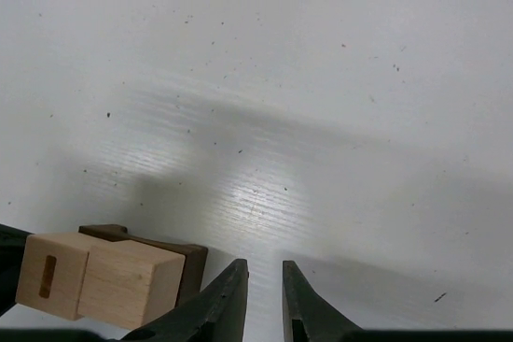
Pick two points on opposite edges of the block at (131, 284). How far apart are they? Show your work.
Actual size ≈ 3.9 cm
Edge pixels: (85, 274), (176, 295)
Apparent size = sqrt((176 - 85)^2 + (295 - 274)^2) = 93 px
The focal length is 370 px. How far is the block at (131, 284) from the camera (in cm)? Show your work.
Depth = focal length * actual size / apparent size = 370 * 3.9 / 93 = 15.5 cm
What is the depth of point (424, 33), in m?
0.180
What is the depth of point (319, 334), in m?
0.074
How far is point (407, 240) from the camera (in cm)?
18.4
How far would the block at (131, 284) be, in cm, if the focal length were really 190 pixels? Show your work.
Depth = focal length * actual size / apparent size = 190 * 3.9 / 93 = 8.0 cm
